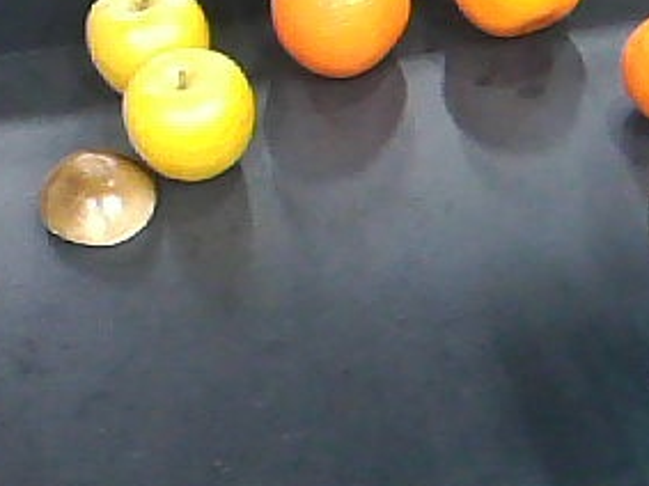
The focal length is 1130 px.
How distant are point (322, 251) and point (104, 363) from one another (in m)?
0.144

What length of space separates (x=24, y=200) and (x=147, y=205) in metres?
0.085

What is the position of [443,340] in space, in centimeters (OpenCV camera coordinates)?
(6.6, 5.4, 62.5)

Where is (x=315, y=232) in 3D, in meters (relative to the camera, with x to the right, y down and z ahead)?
(-0.005, -0.006, 0.684)

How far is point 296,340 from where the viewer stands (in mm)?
629

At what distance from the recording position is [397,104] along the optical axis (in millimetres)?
756

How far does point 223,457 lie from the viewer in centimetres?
58.2

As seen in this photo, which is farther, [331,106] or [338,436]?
[331,106]

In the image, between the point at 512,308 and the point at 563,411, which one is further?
the point at 512,308

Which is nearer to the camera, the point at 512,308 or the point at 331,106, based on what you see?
the point at 512,308

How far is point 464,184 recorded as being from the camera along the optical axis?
0.705 m

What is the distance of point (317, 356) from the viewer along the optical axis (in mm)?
621

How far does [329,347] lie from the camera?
2.053 ft

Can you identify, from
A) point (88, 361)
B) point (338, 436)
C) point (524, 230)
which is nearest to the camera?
point (338, 436)

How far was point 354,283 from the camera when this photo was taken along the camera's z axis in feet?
2.151

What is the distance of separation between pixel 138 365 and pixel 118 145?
185mm

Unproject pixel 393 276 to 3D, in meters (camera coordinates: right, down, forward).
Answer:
(0.040, 0.020, 0.657)

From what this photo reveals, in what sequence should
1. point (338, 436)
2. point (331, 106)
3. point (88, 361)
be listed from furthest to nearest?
1. point (331, 106)
2. point (88, 361)
3. point (338, 436)

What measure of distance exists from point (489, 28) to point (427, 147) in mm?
104

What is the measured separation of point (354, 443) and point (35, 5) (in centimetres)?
40.6

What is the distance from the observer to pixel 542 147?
72.1 centimetres

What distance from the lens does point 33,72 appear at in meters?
0.802

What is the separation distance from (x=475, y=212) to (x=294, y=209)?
0.363ft
